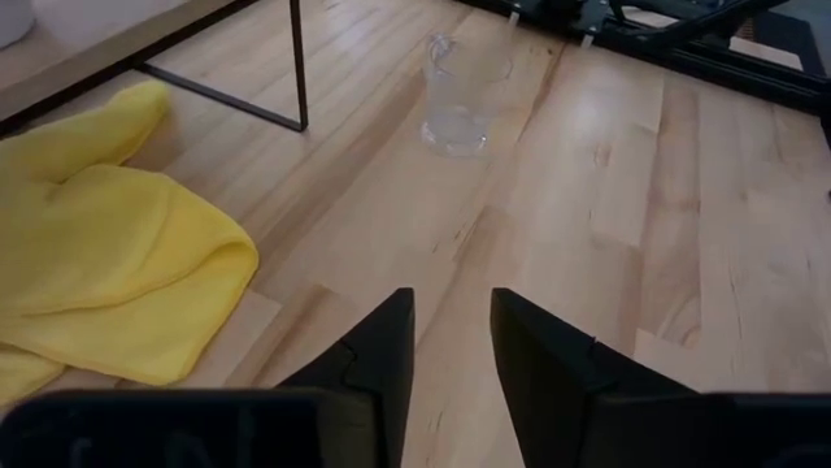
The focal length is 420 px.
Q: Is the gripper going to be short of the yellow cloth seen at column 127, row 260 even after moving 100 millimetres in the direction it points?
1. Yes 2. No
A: 1
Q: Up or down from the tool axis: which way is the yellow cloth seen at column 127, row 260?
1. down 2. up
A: 1
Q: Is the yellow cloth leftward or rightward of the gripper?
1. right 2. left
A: 2
